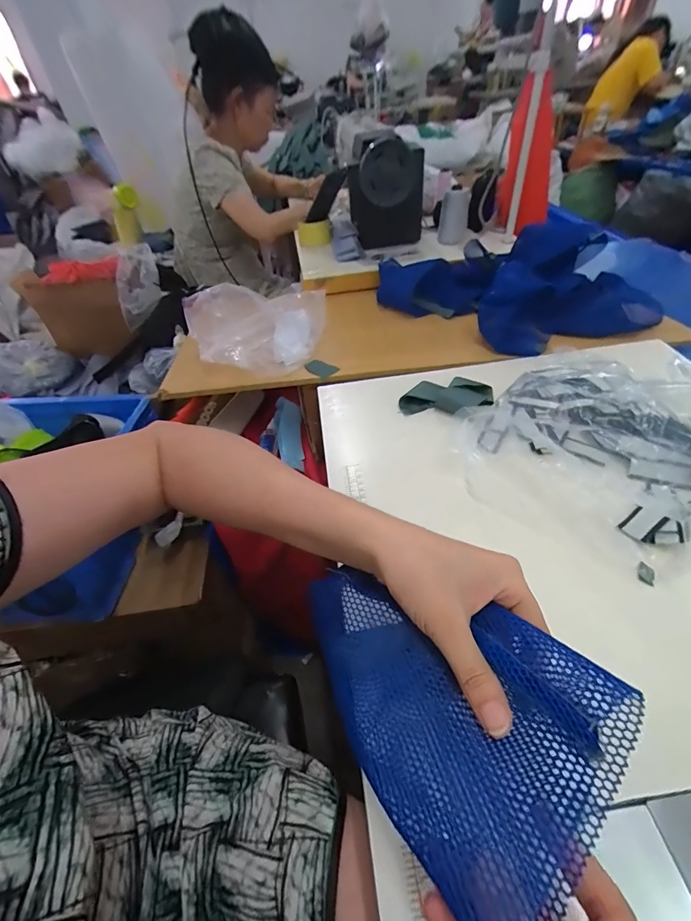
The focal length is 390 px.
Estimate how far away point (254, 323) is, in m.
0.587
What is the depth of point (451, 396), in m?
0.513
